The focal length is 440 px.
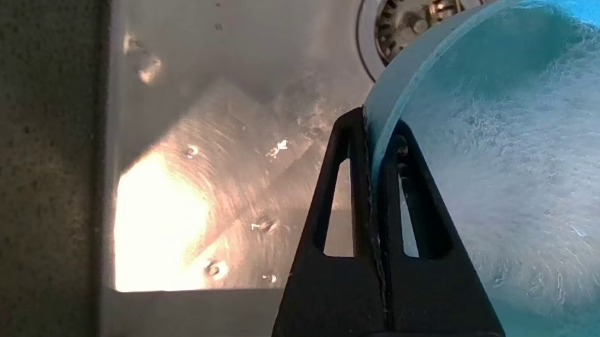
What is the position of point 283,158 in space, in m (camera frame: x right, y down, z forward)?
(-0.011, -0.009, 0.338)

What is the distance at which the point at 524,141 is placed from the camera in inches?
7.48

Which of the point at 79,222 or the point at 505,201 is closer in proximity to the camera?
the point at 505,201

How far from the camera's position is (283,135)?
0.334m

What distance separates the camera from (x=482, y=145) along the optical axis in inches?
7.41

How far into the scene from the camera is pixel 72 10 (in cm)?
25.1

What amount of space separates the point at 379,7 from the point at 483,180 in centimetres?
18.7

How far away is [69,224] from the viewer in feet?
0.889

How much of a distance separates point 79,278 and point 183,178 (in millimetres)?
91

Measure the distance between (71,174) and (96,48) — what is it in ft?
0.273

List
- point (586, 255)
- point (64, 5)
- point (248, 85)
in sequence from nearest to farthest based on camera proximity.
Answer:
point (586, 255)
point (64, 5)
point (248, 85)

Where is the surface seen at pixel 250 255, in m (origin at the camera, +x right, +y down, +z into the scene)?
(-0.037, 0.066, 0.348)

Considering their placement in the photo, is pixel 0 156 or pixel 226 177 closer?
pixel 0 156

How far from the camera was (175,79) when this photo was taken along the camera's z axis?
31.1 centimetres

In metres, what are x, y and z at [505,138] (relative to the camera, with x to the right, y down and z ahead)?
(0.091, -0.014, 0.189)

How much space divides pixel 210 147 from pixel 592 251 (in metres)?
0.243

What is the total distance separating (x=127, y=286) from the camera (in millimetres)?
332

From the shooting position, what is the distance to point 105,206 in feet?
1.043

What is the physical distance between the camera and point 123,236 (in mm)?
325

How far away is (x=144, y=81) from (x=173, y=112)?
0.093 ft

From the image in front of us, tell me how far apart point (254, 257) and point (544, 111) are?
0.235 m

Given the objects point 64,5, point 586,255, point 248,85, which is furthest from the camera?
point 248,85
